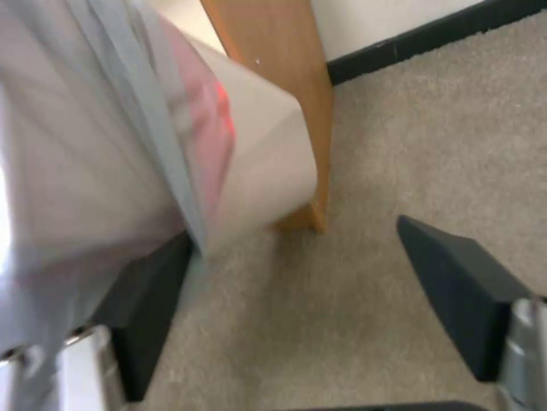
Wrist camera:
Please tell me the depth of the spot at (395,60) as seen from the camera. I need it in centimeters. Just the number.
64.3
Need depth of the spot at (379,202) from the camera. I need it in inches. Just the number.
20.6
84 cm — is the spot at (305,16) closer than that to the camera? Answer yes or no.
Yes
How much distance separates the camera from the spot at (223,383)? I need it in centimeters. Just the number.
50.9
